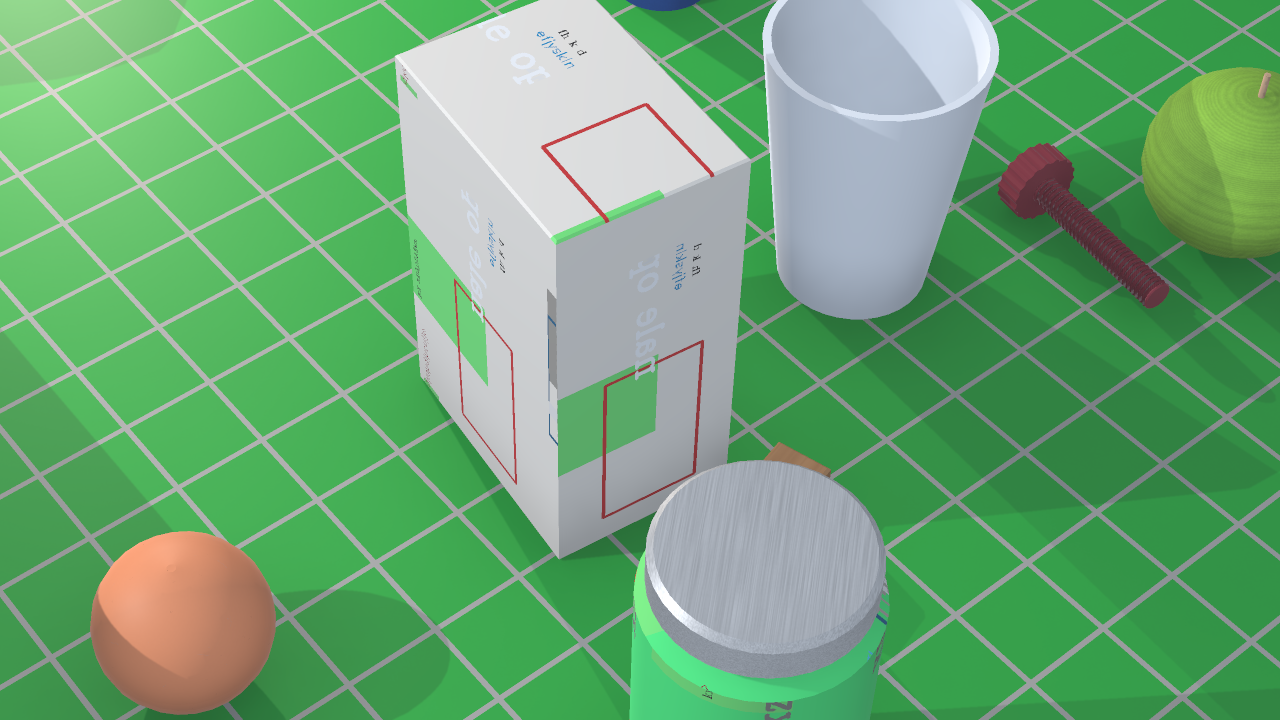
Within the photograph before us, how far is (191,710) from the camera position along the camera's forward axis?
678 mm

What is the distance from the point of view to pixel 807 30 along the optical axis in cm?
78.9

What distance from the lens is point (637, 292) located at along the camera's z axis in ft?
2.190

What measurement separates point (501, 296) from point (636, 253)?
2.16 inches

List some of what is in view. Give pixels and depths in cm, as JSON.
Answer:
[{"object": "jar", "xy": [759, 600], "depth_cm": 56.6}, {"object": "cup", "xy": [865, 166], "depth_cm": 74.9}]

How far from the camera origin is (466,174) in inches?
26.40

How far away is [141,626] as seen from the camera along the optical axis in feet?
2.171

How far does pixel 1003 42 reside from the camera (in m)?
0.927

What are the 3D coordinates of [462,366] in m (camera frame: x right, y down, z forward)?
(-0.060, 0.002, 0.749)

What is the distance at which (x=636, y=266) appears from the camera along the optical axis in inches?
25.93

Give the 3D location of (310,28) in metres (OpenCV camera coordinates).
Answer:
(-0.138, -0.139, 0.924)

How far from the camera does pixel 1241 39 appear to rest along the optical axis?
36.69 inches

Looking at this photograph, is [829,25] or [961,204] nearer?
[829,25]

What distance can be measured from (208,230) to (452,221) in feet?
0.589

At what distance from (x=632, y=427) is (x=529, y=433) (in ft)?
0.110

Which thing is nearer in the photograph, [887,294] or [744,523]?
[744,523]

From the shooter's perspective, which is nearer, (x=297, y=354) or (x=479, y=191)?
(x=479, y=191)

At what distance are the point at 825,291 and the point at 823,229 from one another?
0.113 ft
